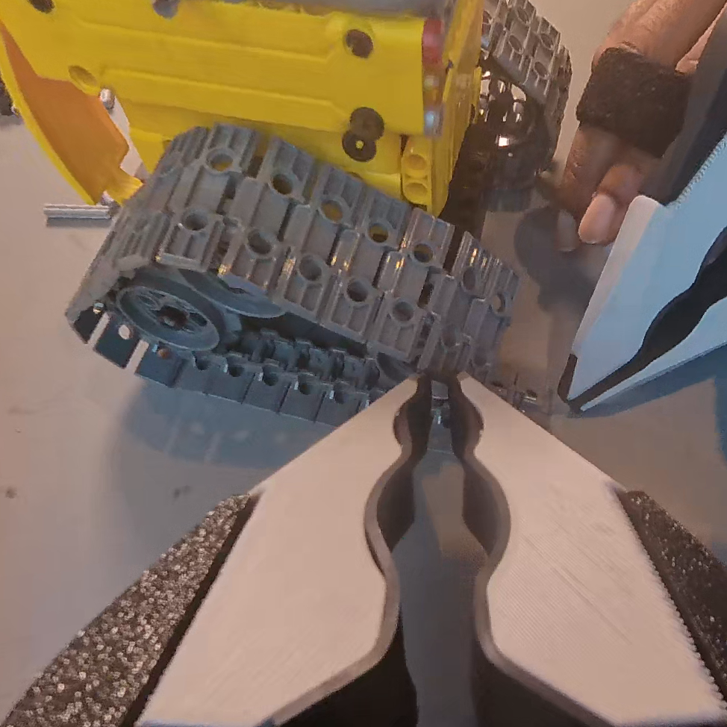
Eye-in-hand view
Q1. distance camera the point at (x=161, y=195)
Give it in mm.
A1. 149 millimeters

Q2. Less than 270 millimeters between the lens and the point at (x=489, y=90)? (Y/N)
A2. Y

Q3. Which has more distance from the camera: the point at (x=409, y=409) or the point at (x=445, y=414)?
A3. The point at (x=445, y=414)

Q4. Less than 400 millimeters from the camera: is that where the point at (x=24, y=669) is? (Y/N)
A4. Y

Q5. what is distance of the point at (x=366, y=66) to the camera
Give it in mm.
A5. 127 millimeters

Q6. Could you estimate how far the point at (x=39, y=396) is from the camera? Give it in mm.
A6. 216 millimeters

